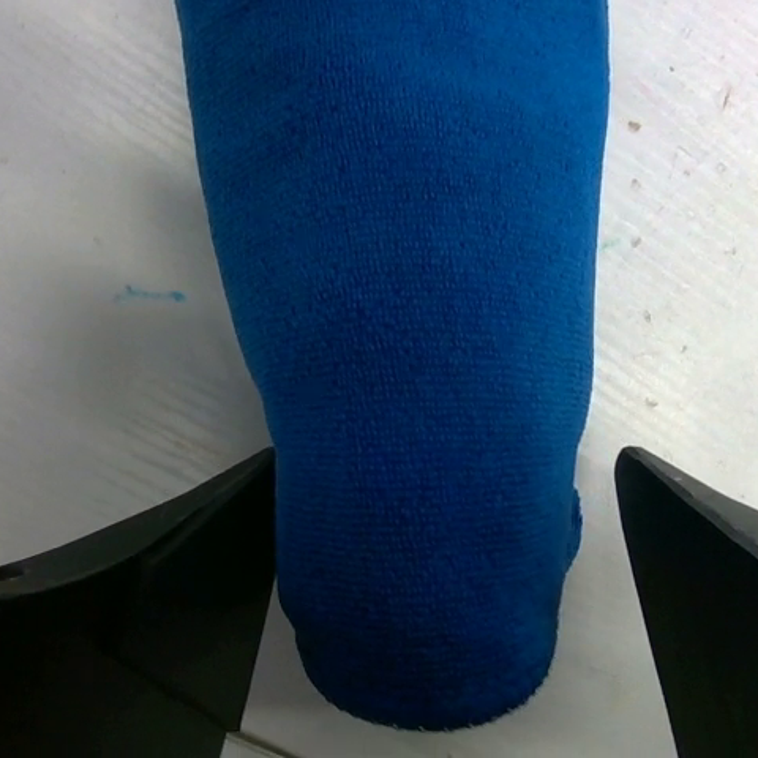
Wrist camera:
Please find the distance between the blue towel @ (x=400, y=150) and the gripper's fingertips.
About 78 millimetres.

